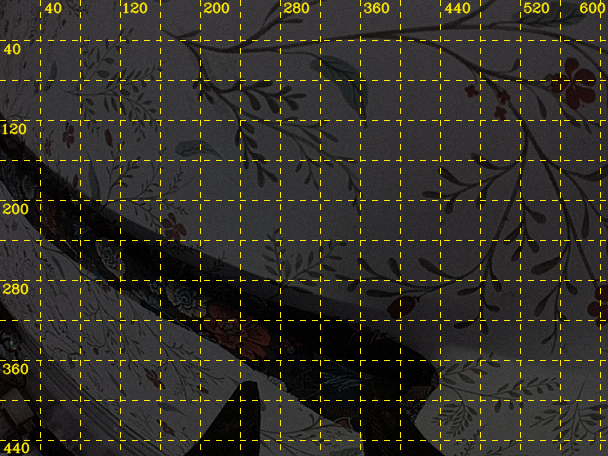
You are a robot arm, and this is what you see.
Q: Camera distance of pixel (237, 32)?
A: About 10.2 centimetres
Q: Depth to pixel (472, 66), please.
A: About 7.9 centimetres
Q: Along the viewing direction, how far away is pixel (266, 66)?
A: About 10.2 centimetres
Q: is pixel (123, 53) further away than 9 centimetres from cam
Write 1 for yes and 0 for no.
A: 1
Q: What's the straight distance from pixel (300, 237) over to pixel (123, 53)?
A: About 12.3 centimetres
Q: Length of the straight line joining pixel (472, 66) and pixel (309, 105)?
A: About 5.3 centimetres
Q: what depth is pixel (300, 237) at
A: About 11.6 centimetres
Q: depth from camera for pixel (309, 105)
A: About 10.1 centimetres
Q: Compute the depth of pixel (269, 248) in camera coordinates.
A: About 12.2 centimetres
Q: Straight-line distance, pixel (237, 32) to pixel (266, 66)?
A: About 1.9 centimetres
